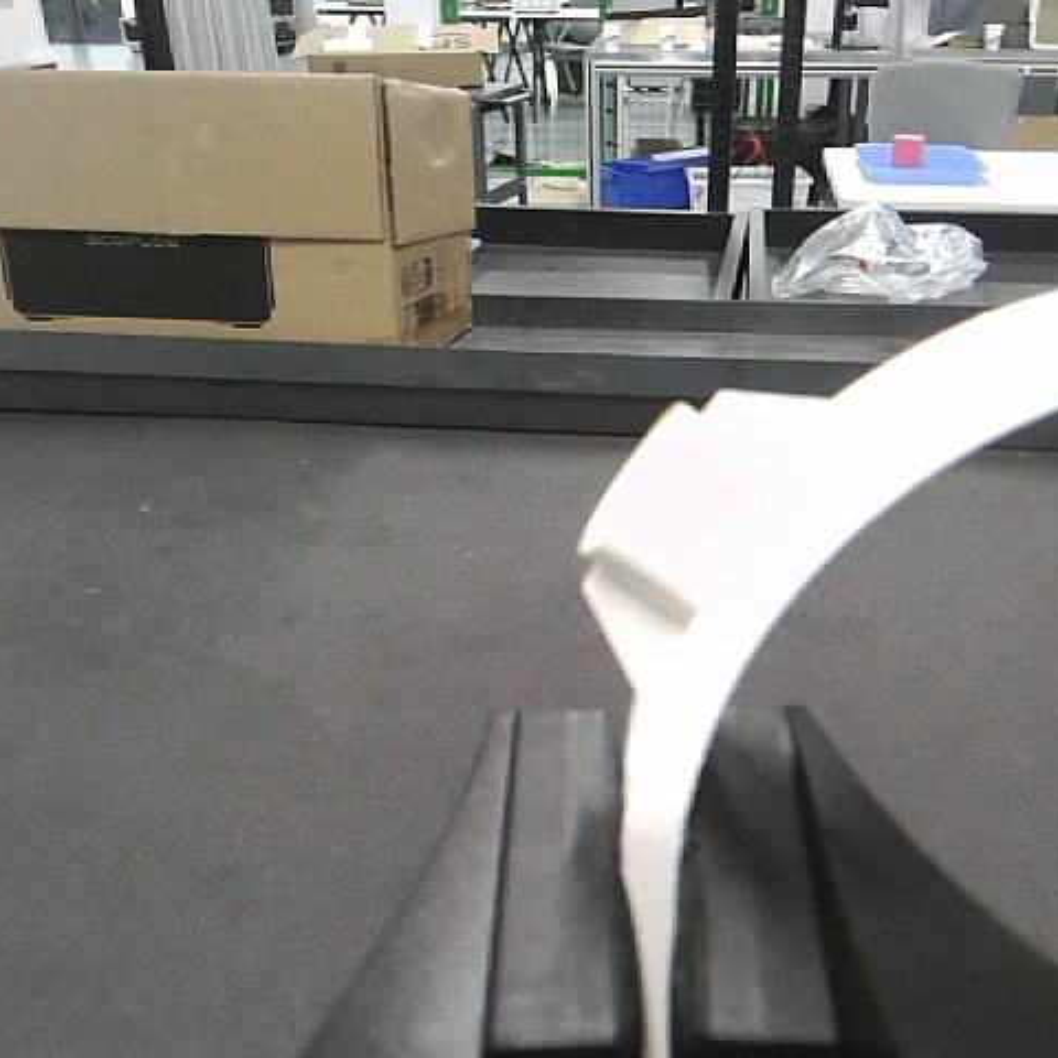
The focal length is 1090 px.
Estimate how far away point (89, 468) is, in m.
0.887
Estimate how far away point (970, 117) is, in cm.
285.2
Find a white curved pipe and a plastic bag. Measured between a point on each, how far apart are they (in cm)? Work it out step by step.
White curved pipe: at (935, 397), depth ≈ 8.9 cm
Plastic bag: at (880, 252), depth ≈ 155.2 cm
Offset across the image ≈ 45.5 cm
Depth offset = 155.2 - 8.9 = 146.3 cm
Total distance = √(offset across the image² + depth offset²) = √(45.5² + 146.3²) = 153.2 cm
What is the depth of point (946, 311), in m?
1.180
